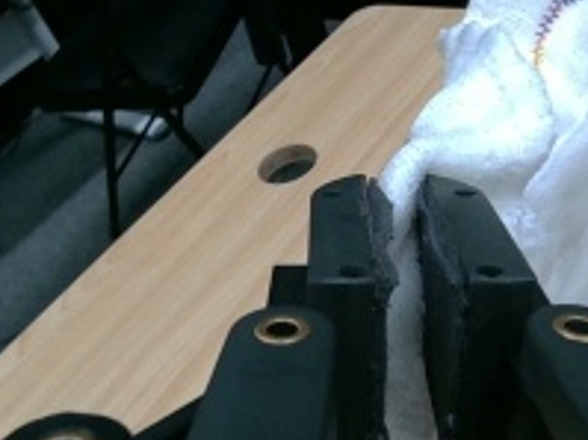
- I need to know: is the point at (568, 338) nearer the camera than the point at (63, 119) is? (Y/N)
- Y
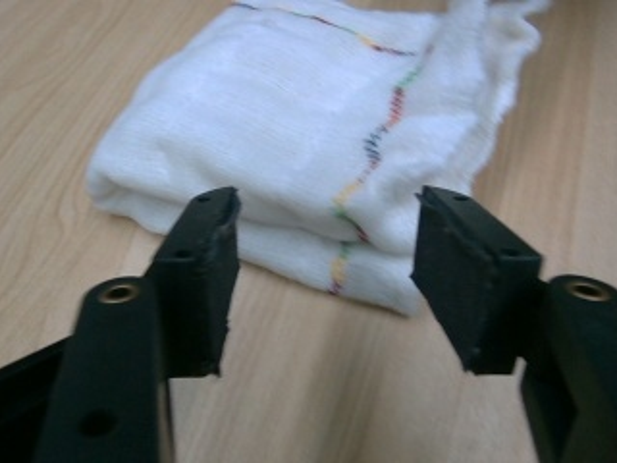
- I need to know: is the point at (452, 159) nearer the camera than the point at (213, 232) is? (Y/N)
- N
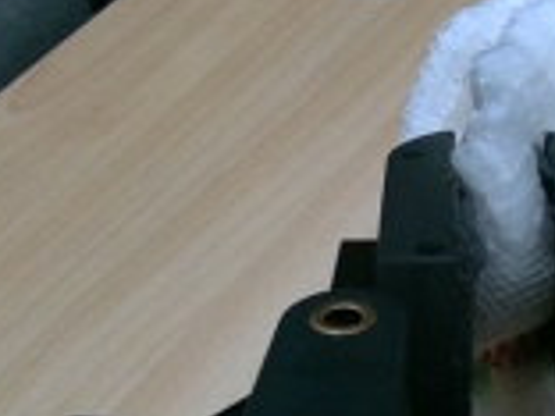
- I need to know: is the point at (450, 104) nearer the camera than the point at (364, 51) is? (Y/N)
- Y
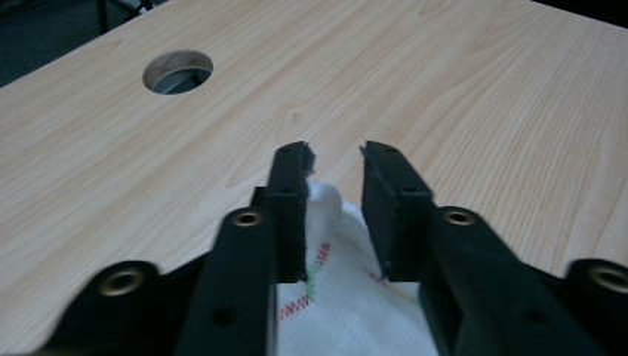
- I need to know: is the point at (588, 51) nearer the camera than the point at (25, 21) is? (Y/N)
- Y
